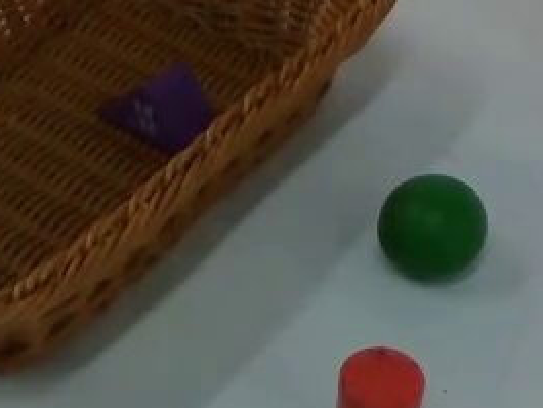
From the camera's viewpoint, on which side of the red cylinder at column 384, row 384 is the purple block at column 169, row 109 located: right or left?
1: right
2: left
2
Where should a text box go to avoid covering the purple block at column 169, row 109, left or right?
1: left
2: right
2
In a 1x2 grid whose cells are indexed by increasing x, which cell contains the green ball, column 1 or column 0?
1: column 1
2: column 0
1
Trimming one side off the image so that the green ball is cut out, which side goes, the left or right?
1: left
2: right
2
If the screen darkens row by row starting at the top, which of the green ball or the purple block at column 169, row 109 goes dark first?
1: the purple block
2: the green ball
1
